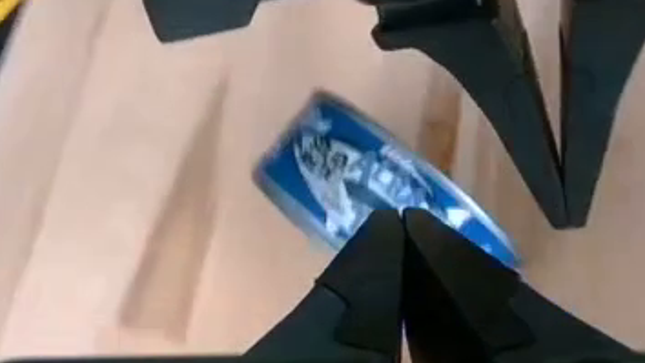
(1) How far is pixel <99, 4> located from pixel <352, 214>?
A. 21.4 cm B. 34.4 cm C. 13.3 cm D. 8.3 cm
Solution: A
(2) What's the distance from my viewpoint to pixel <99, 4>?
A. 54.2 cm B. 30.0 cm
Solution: B
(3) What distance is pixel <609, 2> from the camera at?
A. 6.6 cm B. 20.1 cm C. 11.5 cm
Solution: C
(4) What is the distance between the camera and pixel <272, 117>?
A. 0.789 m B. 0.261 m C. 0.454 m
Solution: B
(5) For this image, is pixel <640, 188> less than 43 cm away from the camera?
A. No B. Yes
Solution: B
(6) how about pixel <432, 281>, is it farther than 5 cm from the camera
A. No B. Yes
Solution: B
